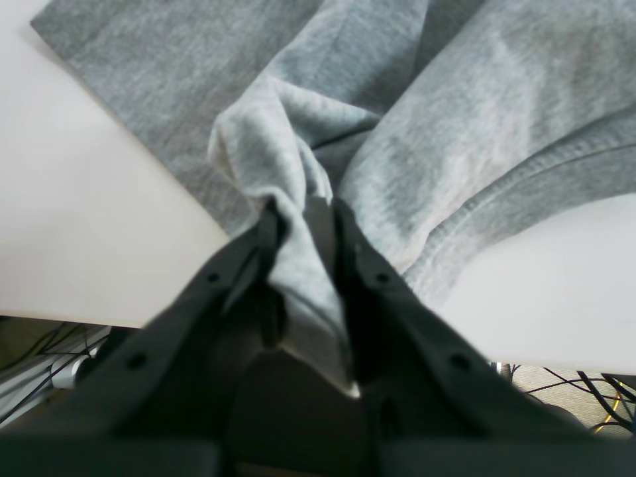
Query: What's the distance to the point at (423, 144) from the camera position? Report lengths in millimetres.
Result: 149 mm
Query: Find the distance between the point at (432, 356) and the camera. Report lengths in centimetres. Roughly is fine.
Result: 6 cm
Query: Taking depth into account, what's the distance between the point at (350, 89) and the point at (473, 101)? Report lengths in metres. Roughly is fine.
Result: 0.05 m
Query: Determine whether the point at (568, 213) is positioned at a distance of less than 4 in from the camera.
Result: No
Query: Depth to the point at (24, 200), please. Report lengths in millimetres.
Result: 194 mm
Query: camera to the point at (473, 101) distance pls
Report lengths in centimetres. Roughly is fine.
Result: 15 cm
